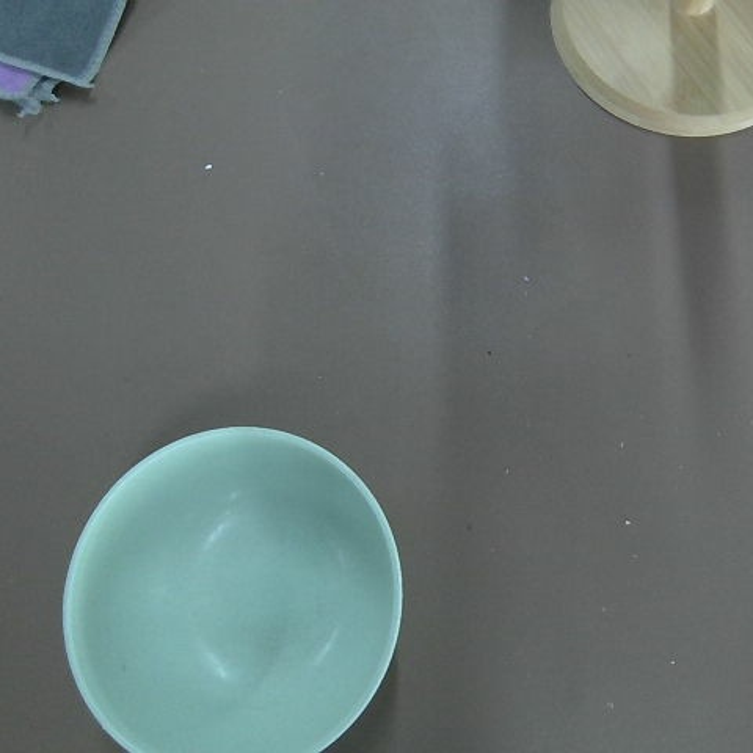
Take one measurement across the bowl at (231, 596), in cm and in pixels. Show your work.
Physical size ≈ 13.4 cm
Edges: (65, 589), (400, 589)
Apparent size = 400 - 65 = 335 px
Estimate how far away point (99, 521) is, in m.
0.296
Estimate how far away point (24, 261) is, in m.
0.383
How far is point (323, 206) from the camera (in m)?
0.387
